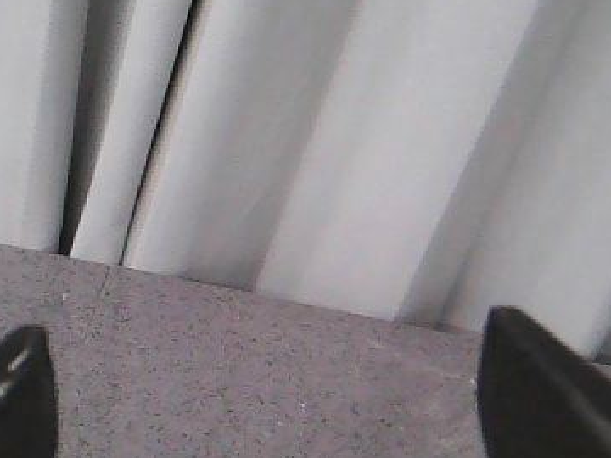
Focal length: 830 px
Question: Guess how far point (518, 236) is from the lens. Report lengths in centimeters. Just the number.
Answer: 71.4

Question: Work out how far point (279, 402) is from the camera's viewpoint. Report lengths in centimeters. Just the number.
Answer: 60.5

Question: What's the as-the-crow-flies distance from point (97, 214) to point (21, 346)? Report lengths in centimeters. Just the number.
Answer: 56.7

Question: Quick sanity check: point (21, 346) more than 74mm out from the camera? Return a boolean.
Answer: True

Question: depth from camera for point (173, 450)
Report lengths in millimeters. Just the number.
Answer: 547

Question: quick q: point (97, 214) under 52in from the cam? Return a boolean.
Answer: True

